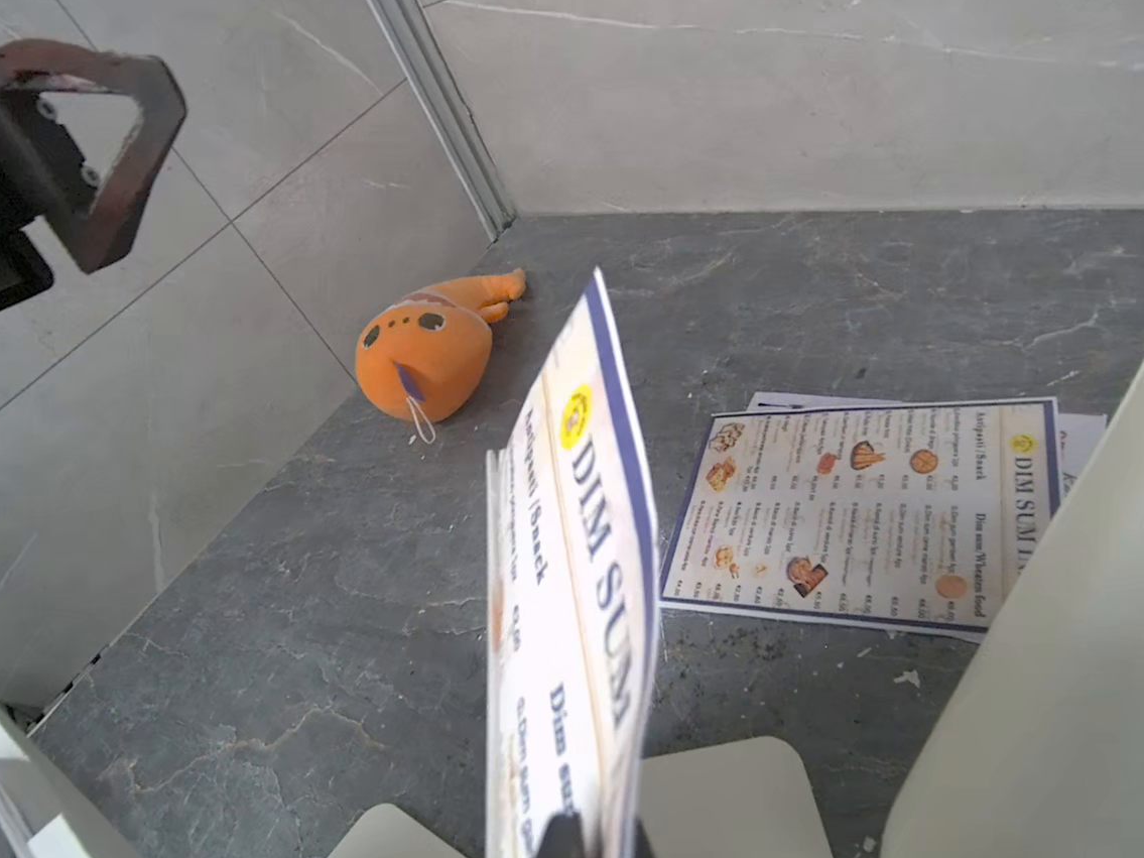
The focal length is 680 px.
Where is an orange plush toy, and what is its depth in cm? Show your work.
Pixel: (424, 344)
Edges: (389, 308), (488, 359)
Size in pixels = sqrt((488 - 389)**2 + (359 - 308)**2) = 111 px
Real size ~ 9.1 cm
Depth = focal length * real size / size in pixels = 680 * 9.1 / 111 = 55.7 cm
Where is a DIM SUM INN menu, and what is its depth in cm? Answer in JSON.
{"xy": [868, 516], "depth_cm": 37.8}
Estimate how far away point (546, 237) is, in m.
0.768
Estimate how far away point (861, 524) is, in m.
0.377
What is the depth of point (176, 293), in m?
0.674
